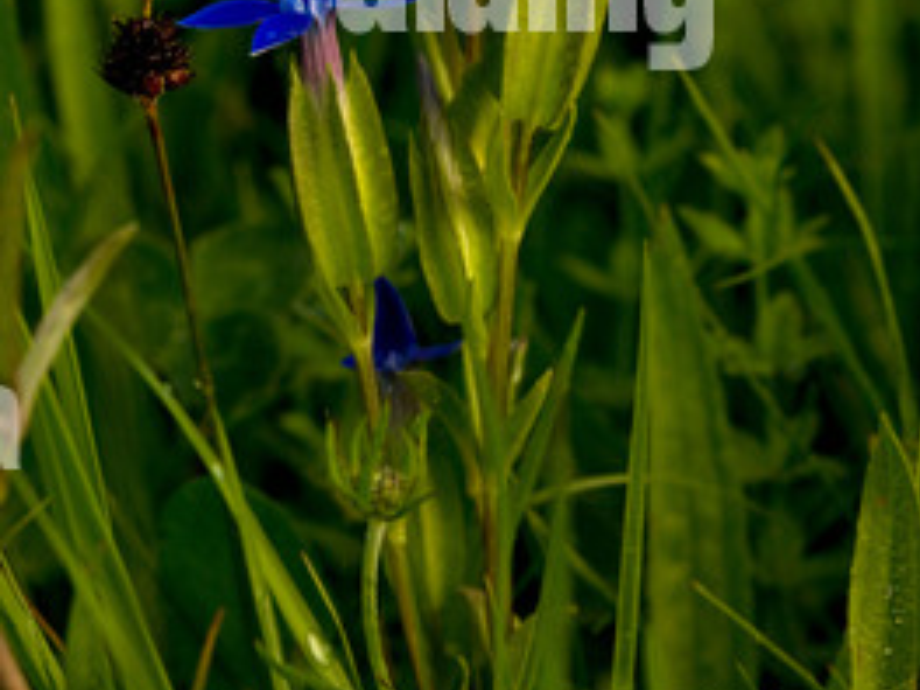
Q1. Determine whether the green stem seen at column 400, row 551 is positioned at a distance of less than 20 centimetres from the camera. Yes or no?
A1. no

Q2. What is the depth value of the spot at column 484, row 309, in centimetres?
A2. In camera coordinates, the spot at column 484, row 309 has a depth of 23.3 centimetres.

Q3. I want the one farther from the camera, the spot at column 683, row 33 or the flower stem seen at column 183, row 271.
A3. Of the spot at column 683, row 33 and the flower stem seen at column 183, row 271, the one with the larger depth is the spot at column 683, row 33.

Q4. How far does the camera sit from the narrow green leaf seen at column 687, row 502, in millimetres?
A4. Measured from the camera, the narrow green leaf seen at column 687, row 502 is 245 millimetres away.

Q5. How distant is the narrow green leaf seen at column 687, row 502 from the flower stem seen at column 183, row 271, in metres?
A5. Between the flower stem seen at column 183, row 271 and the narrow green leaf seen at column 687, row 502, the distance is 0.047 metres.

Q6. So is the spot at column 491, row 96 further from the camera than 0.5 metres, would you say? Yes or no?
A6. no

